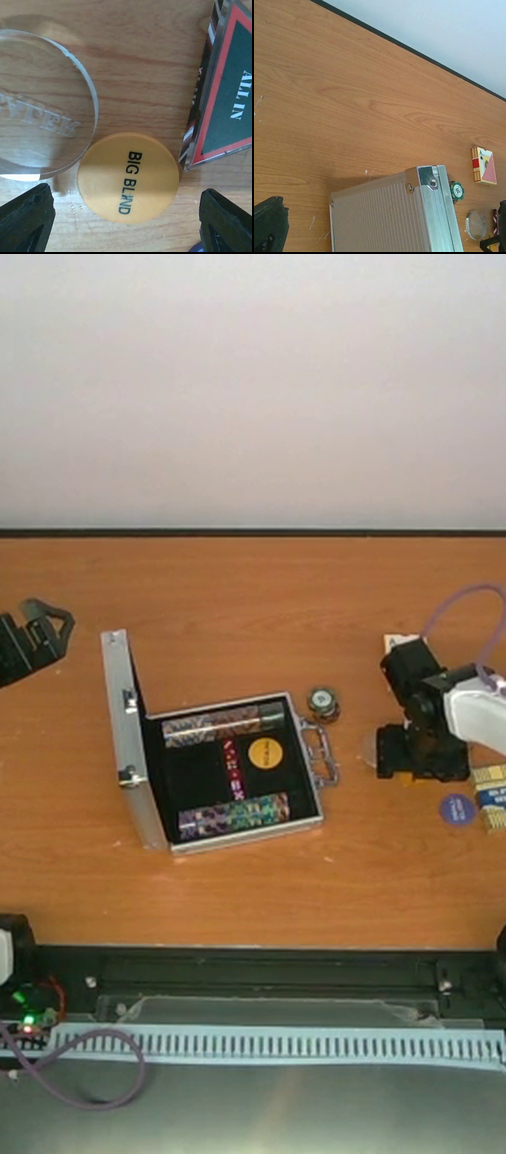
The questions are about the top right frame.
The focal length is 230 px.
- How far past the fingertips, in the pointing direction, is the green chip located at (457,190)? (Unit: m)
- 0.314 metres
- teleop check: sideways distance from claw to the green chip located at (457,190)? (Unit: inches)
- right 5.4 inches
